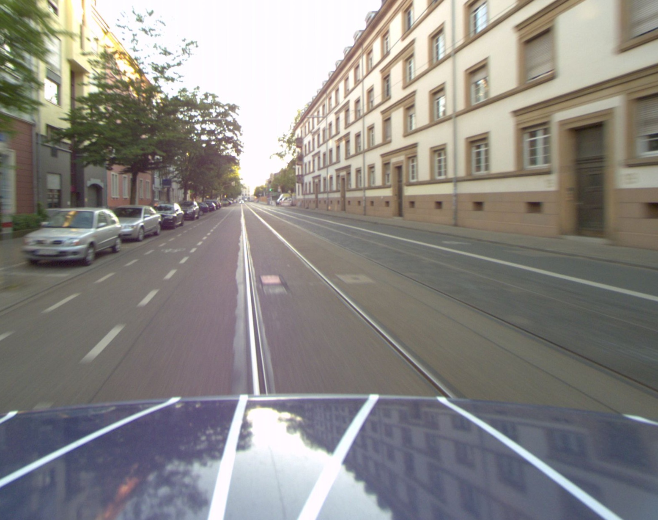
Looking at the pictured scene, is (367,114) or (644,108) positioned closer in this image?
(644,108)

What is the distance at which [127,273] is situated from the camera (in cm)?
856

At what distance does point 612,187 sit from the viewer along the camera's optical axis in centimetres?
1296

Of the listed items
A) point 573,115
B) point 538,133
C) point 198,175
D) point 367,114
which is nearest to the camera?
point 573,115

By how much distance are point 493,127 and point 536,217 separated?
14.3 ft

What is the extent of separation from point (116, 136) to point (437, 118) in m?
17.0

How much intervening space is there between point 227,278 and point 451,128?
655 inches

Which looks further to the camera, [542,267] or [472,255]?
[472,255]

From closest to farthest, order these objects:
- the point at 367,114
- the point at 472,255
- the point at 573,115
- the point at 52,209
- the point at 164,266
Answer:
the point at 164,266, the point at 472,255, the point at 573,115, the point at 52,209, the point at 367,114

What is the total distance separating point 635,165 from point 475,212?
24.8ft

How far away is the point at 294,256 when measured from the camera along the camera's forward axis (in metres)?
11.4

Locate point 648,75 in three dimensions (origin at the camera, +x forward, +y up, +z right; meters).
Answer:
(11.45, 4.88, 8.03)

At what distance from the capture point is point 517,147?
1633 centimetres

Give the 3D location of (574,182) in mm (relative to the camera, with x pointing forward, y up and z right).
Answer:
(14409, 2671, 7692)

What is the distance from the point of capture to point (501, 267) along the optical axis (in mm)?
10305

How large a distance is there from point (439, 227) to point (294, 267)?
43.7 feet

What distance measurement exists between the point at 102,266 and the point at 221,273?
3.84 m

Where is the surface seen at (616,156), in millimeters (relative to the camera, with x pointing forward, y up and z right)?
(12654, 3037, 7853)

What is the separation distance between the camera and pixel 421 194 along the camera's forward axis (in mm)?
24402

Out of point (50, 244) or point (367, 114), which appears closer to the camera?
point (50, 244)

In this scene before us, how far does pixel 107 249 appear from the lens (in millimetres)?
9950

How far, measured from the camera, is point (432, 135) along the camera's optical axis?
2246 cm

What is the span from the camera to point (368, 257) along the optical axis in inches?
443
